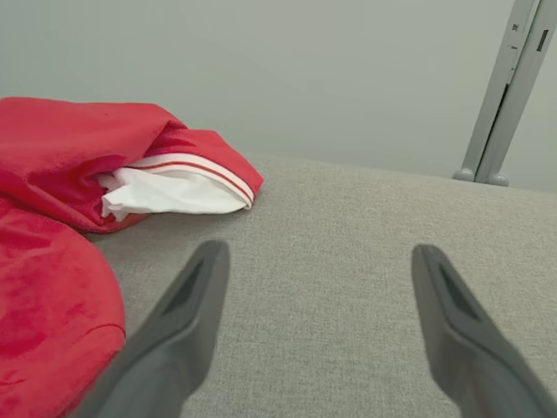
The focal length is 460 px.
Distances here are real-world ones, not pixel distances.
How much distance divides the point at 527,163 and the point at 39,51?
2.966 feet

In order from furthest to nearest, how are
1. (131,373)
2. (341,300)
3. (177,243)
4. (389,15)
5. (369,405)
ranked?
1. (389,15)
2. (177,243)
3. (341,300)
4. (369,405)
5. (131,373)

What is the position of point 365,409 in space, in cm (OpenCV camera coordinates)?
(4.7, 10.8, 23.8)

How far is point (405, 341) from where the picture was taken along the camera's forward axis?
10.95 inches

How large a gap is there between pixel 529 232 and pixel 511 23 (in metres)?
0.480

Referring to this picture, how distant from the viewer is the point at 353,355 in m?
0.267

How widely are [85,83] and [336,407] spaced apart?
31.21 inches

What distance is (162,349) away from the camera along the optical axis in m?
0.074

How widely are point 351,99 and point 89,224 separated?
0.588m

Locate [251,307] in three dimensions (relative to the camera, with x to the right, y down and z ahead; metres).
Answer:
(-0.017, 0.064, 0.294)

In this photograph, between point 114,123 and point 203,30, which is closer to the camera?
point 114,123

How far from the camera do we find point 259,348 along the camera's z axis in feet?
0.875

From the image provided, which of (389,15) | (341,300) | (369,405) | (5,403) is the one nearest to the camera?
(5,403)

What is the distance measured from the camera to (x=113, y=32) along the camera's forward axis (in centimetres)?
80.4

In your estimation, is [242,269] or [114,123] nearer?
[242,269]

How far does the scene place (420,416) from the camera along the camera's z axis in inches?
9.29

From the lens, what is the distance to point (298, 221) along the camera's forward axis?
0.385m

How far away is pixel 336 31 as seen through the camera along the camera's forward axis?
765 millimetres

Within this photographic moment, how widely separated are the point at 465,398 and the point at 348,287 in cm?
24.4

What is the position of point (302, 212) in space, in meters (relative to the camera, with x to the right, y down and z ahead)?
(0.022, 0.004, 0.400)

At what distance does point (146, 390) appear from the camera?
67 mm

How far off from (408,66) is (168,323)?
0.785 meters

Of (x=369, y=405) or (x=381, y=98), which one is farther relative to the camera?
(x=381, y=98)
